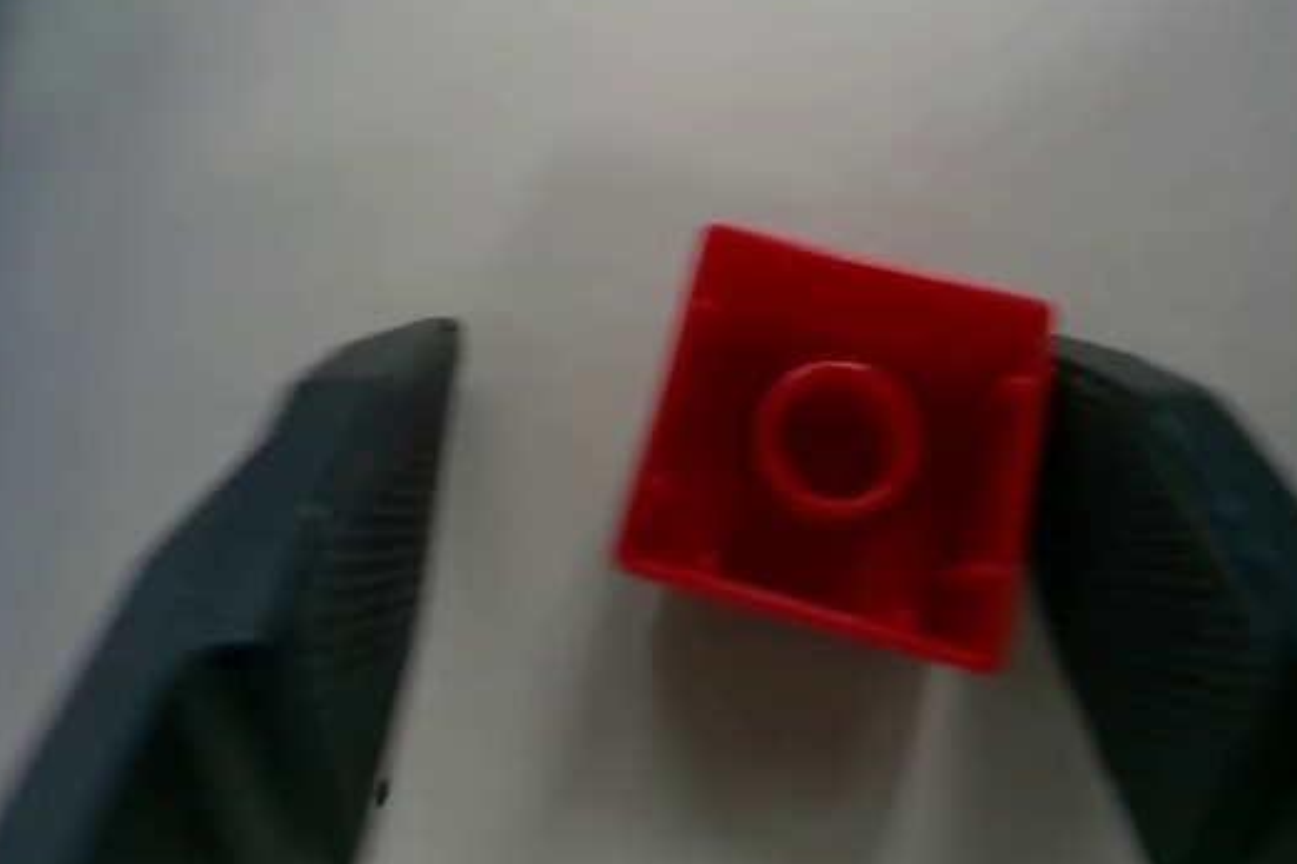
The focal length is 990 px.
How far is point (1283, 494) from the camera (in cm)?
6.8
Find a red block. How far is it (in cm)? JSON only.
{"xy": [837, 471], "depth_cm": 9.5}
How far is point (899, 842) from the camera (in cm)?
9.3
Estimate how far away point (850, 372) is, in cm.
9.0
